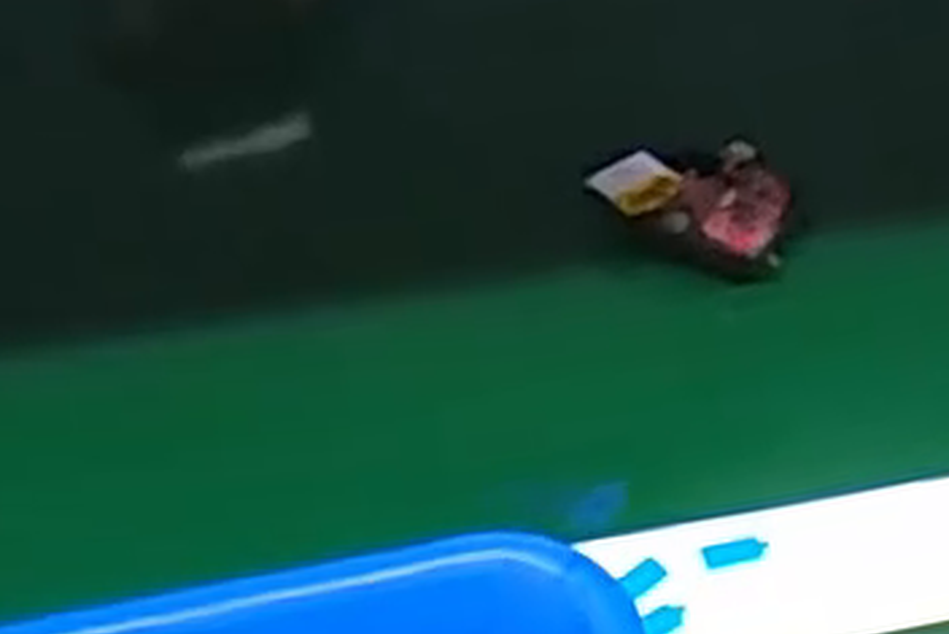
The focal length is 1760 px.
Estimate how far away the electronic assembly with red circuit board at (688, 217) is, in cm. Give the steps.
Endpoints: (584, 179), (783, 253)
Physical span ~ 5.9 cm
Apparent span = sqrt((783 - 584)**2 + (253 - 179)**2) = 212 px
Depth = focal length * physical span / apparent span = 1760 * 5.9 / 212 = 49.0 cm
